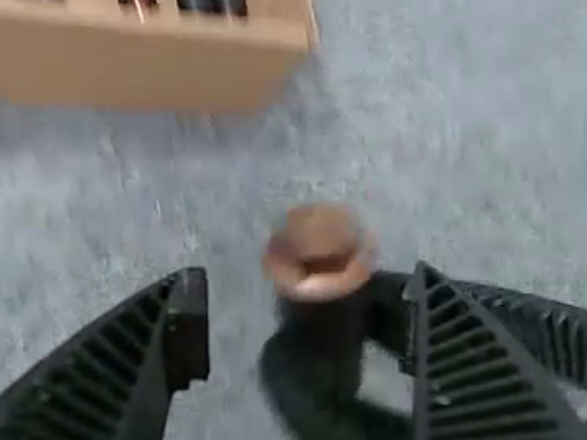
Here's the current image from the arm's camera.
the spot at x=254, y=435 vs the spot at x=320, y=25 nearer - the spot at x=254, y=435
distance camera to the spot at x=226, y=124 - 38.1 centimetres
the spot at x=493, y=213 depth - 41.5 centimetres
the spot at x=129, y=384 camera distance - 10.6 centimetres
